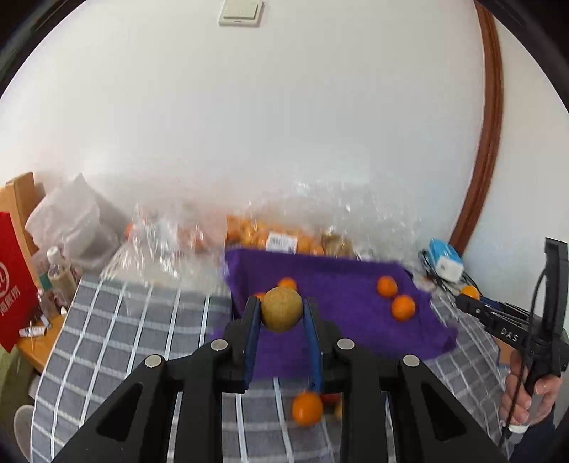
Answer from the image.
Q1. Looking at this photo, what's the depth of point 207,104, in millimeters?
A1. 370

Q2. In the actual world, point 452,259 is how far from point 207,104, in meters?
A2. 0.703

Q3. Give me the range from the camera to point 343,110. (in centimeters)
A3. 40.5

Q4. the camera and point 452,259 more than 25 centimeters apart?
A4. yes

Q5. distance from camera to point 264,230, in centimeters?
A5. 43.5

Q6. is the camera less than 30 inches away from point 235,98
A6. yes

